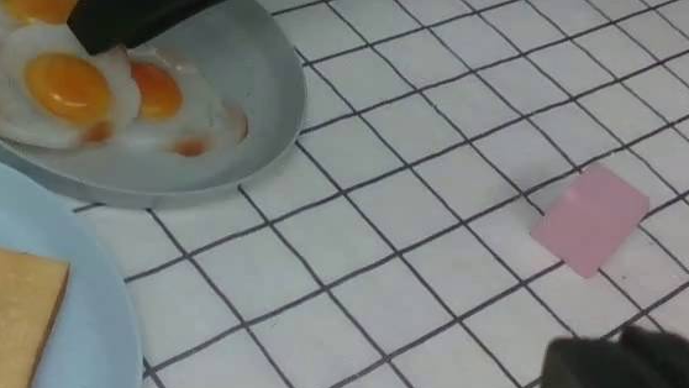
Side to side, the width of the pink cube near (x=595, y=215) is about 37 mm.
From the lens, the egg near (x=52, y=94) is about 540 mm away.
